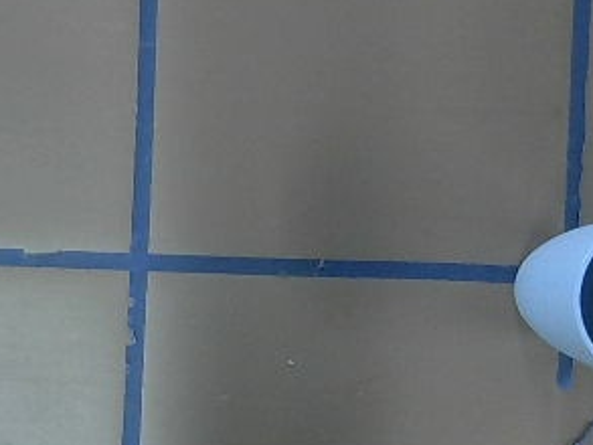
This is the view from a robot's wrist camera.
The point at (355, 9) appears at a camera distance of 21.0 in.
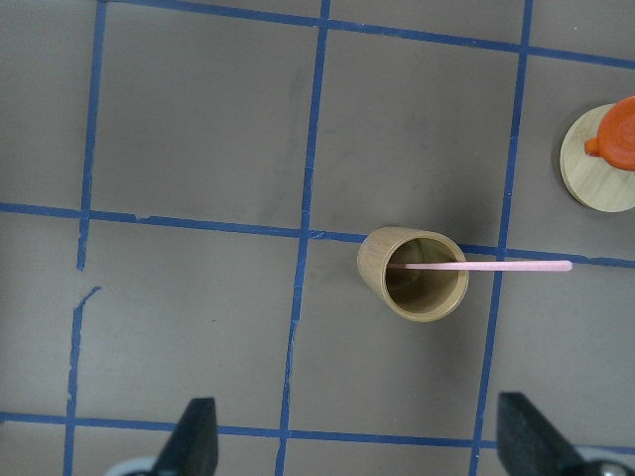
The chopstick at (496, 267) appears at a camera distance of 15.1 in.
